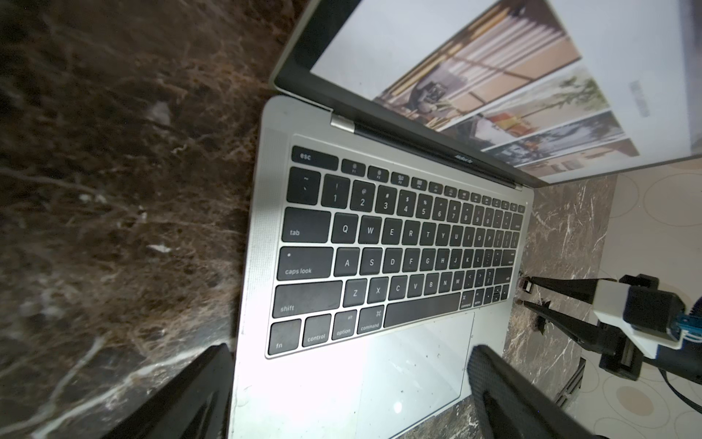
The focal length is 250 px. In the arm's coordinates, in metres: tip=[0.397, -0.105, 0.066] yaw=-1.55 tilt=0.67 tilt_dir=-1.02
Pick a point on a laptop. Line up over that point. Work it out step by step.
Laptop: at (442, 105)
Going straight down, the gripper lands at: (300, 308)
Error right in the image ≈ 0.060 m
Error up in the image ≈ 0.098 m
Image right, in the arm's axes = (cos(yaw), sin(yaw)) = (cos(-1.55), sin(-1.55)) = (0.021, -1.000)
Image up, in the arm's axes = (-sin(yaw), cos(yaw)) = (1.000, 0.021)
Move = error right × image right + error up × image up = 0.060 × (0.021, -1.000) + 0.098 × (1.000, 0.021) = (0.099, -0.058) m
Goal = tip + move = (0.397, -0.105) + (0.099, -0.058) = (0.496, -0.163) m
Length of the move = √(0.099² + (-0.058)²) = 0.115 m
Already lined up (within 0.02 m)? 0.115 ≥ 0.02, so no
